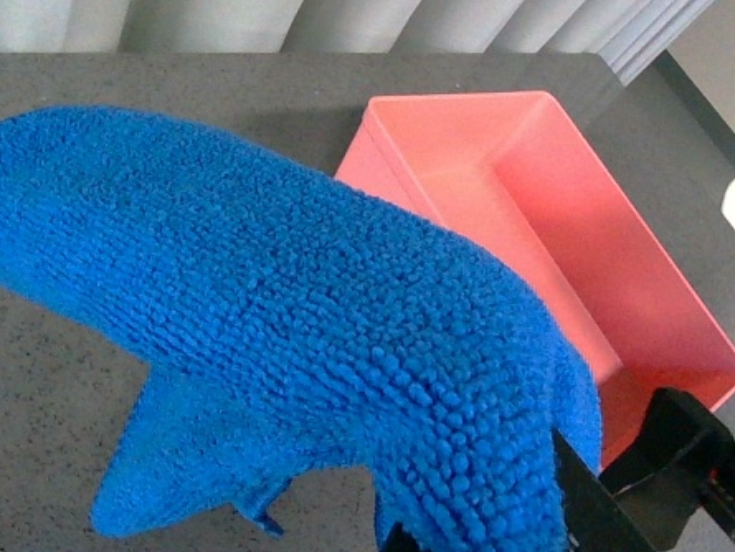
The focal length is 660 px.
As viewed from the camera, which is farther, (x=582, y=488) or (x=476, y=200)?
(x=476, y=200)

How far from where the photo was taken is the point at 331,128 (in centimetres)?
62.7

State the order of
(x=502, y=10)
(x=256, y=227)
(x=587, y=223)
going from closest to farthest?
(x=256, y=227)
(x=587, y=223)
(x=502, y=10)

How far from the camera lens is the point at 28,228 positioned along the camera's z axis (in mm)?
111

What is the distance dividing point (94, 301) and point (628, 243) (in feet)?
1.906

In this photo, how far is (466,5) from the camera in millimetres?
737

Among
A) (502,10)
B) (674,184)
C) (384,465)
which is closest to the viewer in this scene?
(384,465)

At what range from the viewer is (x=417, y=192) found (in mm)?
469

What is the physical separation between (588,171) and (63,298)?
1.922 ft

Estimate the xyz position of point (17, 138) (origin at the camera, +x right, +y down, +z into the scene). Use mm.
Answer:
(-62, -25, 124)

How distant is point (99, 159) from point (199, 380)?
4.7cm

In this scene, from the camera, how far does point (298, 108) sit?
618mm

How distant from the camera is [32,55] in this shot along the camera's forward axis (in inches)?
19.81

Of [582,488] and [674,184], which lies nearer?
[582,488]

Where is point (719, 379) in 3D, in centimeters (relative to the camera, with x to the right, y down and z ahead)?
(31.4, 9.2, 55.9)

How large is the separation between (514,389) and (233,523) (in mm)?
349

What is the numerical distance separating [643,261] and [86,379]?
47.3 centimetres

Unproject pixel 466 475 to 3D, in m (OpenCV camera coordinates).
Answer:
(0.010, 0.021, 0.068)

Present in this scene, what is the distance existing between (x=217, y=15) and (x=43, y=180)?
20.27 inches

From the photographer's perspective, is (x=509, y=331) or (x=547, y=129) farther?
(x=547, y=129)

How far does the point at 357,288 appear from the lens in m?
0.088

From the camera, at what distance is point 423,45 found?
2.540 feet

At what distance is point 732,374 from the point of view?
552mm
